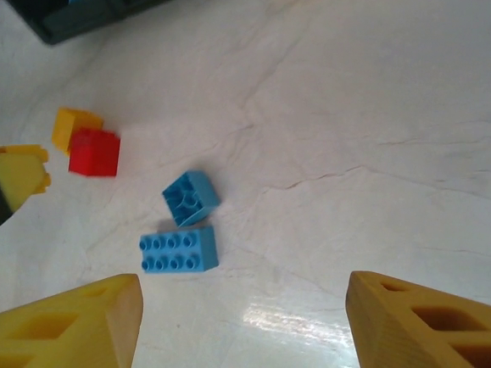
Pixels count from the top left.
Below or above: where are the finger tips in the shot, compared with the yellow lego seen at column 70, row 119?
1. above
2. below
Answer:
2
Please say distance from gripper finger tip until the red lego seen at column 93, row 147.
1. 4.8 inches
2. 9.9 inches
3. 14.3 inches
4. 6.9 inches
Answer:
2
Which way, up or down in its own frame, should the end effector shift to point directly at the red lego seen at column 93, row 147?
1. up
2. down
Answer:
2
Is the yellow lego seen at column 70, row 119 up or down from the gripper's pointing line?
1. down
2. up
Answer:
1
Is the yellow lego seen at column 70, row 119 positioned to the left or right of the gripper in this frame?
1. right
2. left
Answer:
2
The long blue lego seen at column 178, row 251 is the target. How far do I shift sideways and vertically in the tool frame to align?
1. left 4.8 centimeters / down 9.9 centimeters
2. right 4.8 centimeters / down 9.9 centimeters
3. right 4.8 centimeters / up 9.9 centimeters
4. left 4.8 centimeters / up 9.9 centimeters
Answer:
1
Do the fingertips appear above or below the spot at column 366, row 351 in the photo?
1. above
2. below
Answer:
1
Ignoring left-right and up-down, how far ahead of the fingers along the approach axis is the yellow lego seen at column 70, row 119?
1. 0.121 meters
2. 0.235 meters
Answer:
2
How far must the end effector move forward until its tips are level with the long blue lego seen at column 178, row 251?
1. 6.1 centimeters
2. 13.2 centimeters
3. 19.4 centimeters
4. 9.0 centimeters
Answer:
2
